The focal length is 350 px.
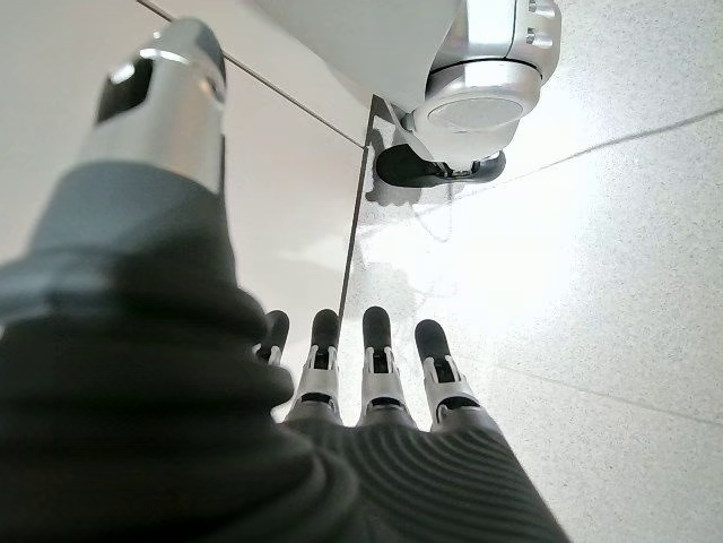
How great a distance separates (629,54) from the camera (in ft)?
1.683

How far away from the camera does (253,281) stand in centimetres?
34.4

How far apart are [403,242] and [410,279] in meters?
0.066

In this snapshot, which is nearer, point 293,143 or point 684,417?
point 293,143

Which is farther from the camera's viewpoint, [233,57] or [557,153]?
[557,153]

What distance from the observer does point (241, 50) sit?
26.3 centimetres

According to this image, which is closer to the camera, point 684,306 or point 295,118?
point 295,118

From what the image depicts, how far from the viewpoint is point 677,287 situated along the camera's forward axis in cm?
51.0

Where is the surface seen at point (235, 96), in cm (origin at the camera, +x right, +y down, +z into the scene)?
(-7.5, -11.3, 26.5)

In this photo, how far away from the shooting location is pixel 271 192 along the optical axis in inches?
13.42

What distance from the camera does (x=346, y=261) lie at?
1.959ft

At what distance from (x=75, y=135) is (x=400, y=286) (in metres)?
0.516

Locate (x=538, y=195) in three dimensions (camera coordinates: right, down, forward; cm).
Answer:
(30.8, -8.6, 55.8)

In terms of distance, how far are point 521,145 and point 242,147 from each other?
0.462 m

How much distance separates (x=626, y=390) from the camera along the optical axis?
0.538 metres

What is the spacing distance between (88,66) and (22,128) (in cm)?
4.2

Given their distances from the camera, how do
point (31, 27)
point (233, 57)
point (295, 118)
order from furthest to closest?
point (295, 118)
point (233, 57)
point (31, 27)

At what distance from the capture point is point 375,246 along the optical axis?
0.620 meters

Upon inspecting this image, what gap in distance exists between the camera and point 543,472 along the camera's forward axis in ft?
1.906

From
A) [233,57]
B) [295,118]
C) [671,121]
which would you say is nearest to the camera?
[233,57]

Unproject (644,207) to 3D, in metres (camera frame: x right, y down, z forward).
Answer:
(0.432, -0.061, 0.517)

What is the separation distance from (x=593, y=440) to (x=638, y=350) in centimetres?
15.4

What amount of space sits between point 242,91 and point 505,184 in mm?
451
